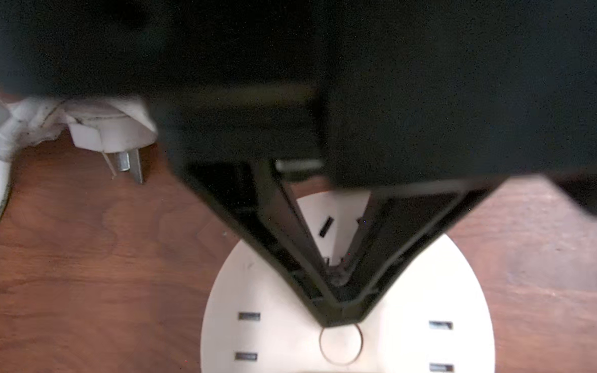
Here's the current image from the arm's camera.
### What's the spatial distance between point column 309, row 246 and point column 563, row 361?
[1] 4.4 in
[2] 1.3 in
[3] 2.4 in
[1] 4.4 in

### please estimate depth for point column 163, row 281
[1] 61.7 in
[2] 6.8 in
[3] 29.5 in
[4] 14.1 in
[2] 6.8 in

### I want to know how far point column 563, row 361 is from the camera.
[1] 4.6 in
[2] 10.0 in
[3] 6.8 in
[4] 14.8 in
[1] 4.6 in

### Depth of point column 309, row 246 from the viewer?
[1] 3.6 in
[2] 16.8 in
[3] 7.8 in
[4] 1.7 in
[1] 3.6 in

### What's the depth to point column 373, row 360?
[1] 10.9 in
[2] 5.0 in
[2] 5.0 in

